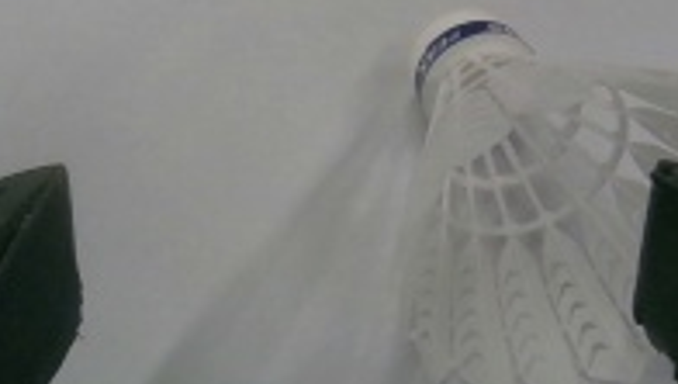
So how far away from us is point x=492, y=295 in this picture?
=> I'd estimate 6.0 in.
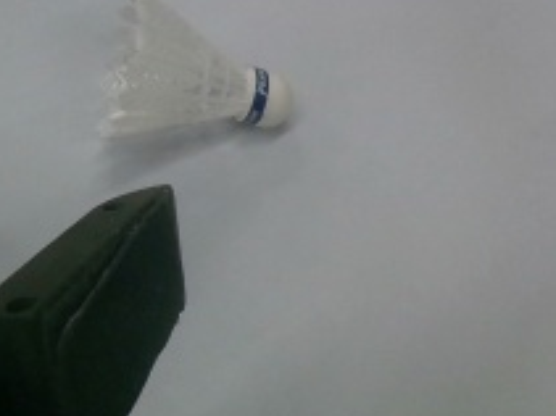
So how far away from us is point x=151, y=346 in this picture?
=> I'd estimate 3.5 in.
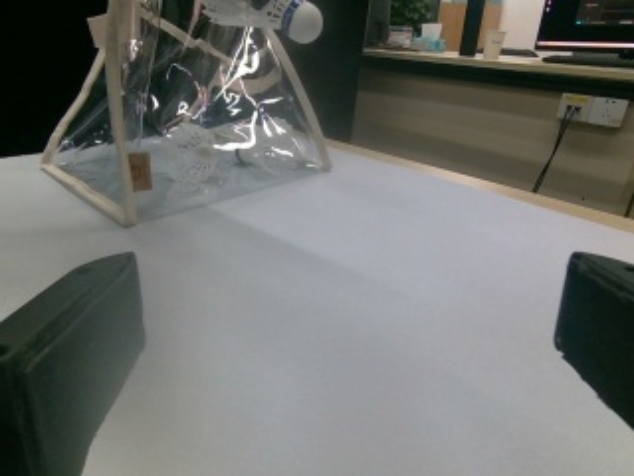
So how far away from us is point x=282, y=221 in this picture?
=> I'd estimate 14.8 in.
